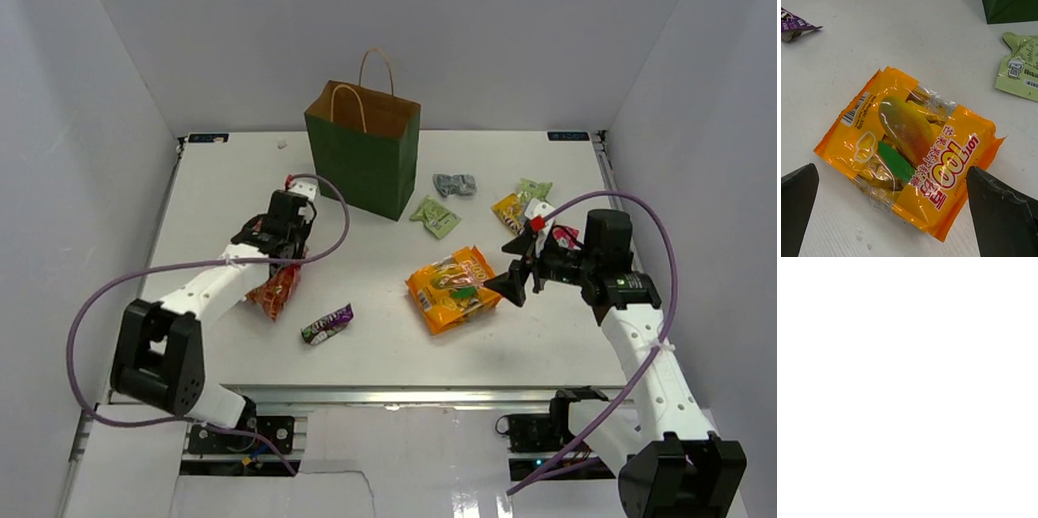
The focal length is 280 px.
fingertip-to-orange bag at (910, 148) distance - 13 centimeters
